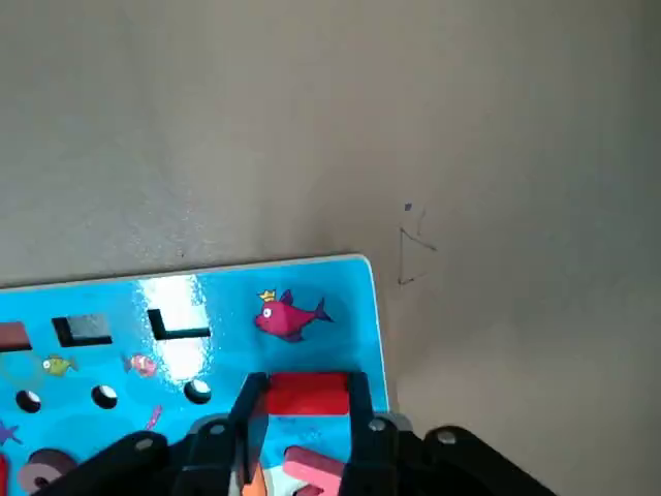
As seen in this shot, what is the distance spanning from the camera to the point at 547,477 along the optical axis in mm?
177

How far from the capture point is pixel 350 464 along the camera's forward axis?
8.6cm

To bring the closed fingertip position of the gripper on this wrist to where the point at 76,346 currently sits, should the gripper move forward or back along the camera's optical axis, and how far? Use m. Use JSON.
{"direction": "forward", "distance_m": 0.024}

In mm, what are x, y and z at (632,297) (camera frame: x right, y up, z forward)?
(114, -18, 150)

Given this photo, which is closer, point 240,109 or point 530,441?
point 240,109

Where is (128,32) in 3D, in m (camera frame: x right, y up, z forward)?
(-0.074, 0.079, 0.144)

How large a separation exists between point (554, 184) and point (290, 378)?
4.76 inches

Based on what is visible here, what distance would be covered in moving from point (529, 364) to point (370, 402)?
0.257 ft

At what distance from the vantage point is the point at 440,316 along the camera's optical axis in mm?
161

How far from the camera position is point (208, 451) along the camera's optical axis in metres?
0.098

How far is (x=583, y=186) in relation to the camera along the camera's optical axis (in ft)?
0.464

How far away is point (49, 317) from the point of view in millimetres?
177

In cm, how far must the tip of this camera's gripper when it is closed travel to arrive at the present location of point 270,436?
3.8

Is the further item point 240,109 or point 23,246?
point 23,246

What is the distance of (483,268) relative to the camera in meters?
0.154

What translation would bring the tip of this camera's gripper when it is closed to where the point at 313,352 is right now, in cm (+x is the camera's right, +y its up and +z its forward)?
(0.1, 1.2, 1.1)

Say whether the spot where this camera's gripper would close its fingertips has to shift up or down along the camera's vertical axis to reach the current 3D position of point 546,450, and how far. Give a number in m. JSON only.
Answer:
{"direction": "down", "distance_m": 0.033}

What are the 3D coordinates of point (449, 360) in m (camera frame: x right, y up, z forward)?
(0.049, -0.046, 0.166)

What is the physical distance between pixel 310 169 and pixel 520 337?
0.350 ft

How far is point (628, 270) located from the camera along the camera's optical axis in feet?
0.485

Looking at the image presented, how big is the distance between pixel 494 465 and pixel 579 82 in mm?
122

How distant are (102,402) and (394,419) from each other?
0.148 metres

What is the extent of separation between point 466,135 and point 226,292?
11.0 centimetres

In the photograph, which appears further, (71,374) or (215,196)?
(71,374)

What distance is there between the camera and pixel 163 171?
157 mm
